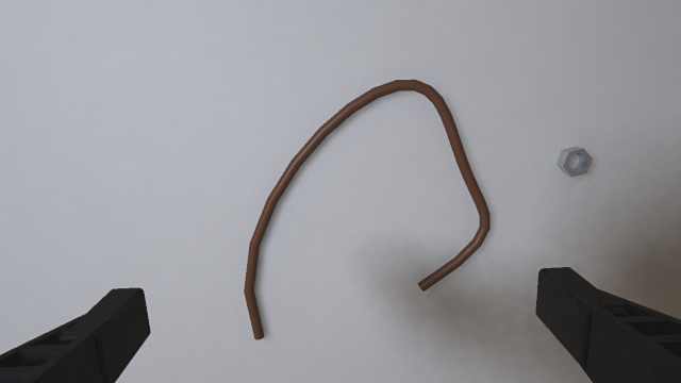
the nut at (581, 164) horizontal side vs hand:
right
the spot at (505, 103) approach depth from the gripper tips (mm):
119
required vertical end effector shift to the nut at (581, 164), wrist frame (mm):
up 11
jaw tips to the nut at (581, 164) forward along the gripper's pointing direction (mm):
117
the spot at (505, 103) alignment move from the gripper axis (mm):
right 82; up 41
